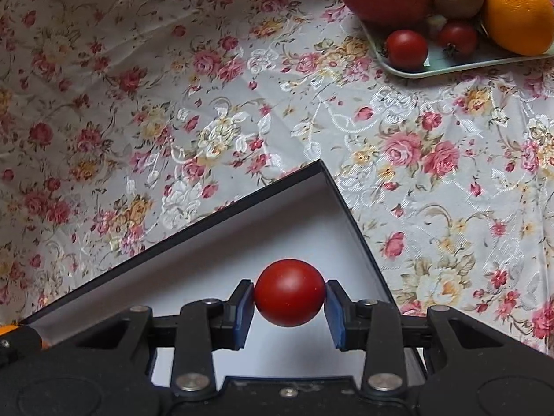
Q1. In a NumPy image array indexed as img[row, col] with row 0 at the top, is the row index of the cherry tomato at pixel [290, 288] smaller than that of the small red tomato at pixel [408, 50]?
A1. No.

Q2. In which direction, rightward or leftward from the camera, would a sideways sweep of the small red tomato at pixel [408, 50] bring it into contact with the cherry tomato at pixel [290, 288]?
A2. Leftward.

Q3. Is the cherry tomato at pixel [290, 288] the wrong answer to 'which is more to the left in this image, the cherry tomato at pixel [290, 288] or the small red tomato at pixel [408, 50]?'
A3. No.

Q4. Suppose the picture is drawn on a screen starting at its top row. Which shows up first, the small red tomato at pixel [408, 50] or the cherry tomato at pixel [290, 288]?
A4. The small red tomato.

